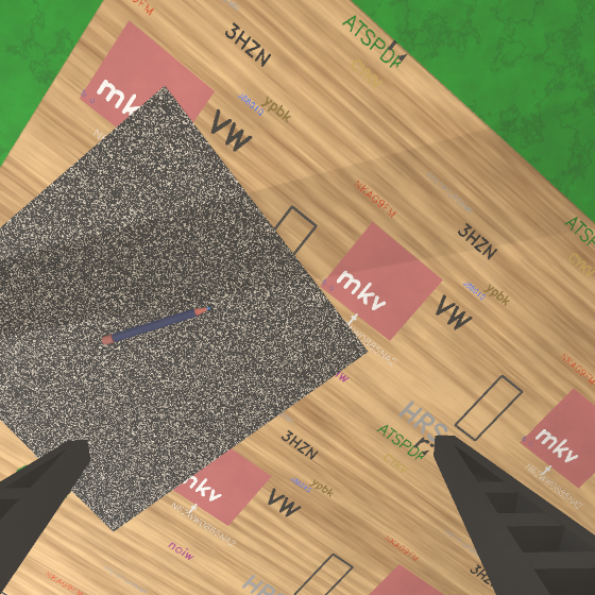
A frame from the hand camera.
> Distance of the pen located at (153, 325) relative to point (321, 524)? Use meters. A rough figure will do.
0.28 meters
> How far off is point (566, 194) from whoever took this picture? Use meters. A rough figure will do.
1.08 meters
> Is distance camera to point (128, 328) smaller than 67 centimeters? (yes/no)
yes
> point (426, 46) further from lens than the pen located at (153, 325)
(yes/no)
yes
